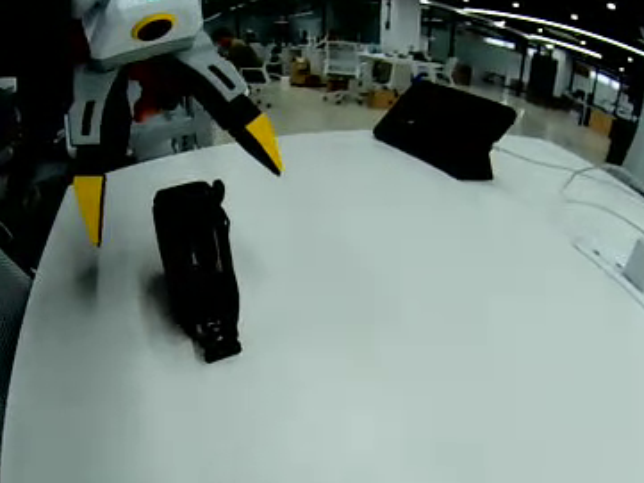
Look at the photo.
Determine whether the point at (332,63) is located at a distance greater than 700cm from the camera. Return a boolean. False
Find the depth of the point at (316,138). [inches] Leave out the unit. 25.4
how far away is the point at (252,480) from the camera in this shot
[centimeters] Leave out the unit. 14.9
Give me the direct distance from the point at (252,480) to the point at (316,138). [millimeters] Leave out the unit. 576
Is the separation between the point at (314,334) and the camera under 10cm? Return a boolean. False
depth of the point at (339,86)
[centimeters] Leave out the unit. 413.4
